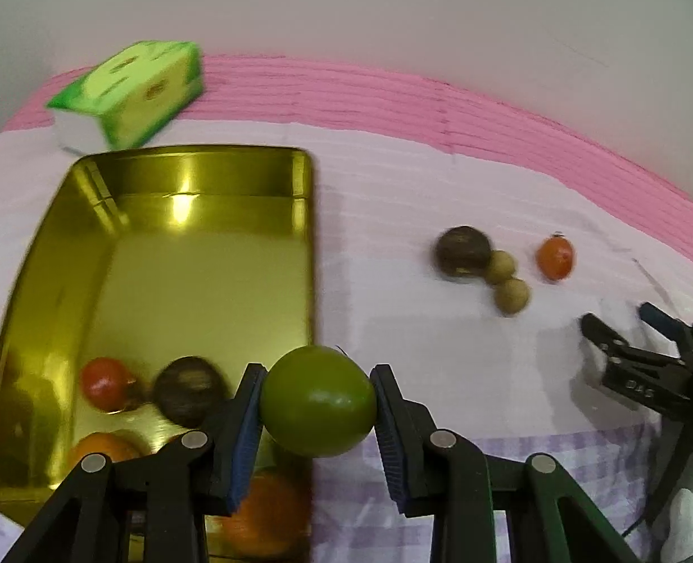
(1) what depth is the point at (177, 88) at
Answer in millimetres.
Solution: 263 mm
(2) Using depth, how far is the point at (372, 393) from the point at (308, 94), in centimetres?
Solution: 31.7 cm
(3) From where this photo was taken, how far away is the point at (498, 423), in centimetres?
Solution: 18.9 cm
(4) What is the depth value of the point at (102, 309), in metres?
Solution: 0.181 m
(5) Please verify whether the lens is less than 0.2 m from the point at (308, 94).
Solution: no
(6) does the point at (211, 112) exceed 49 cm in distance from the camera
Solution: no
